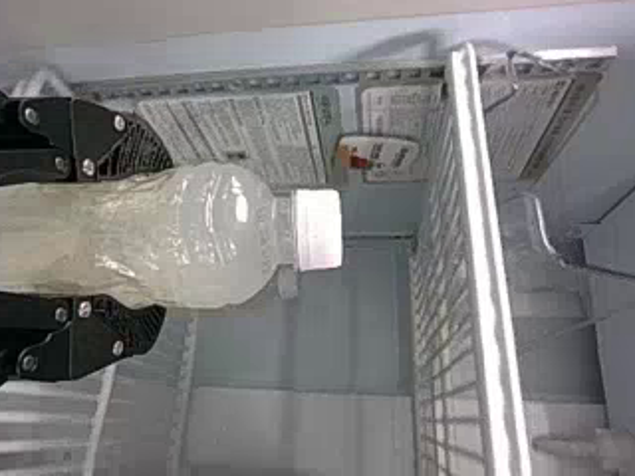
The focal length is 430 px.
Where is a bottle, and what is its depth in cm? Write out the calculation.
Location: (179, 237)
Endpoints: (144, 177), (144, 304)
Span in pixels = 304 − 177 = 127 px
Physical span ≈ 4.4 cm
Distance from the camera = focal length × physical span ÷ span in pixels = 430 × 4.4 ÷ 127 = 14.9 cm
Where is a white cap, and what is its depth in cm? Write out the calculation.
Location: (318, 213)
Endpoints: (316, 191), (320, 269)
Span in pixels = √((320 − 316)² + (269 − 191)²) = 78 px
Physical span ≈ 2.9 cm
Distance from the camera = focal length × physical span ÷ span in pixels = 430 × 2.9 ÷ 78 = 16.0 cm
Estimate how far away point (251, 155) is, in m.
0.399
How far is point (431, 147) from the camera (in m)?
0.370
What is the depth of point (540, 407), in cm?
46.0
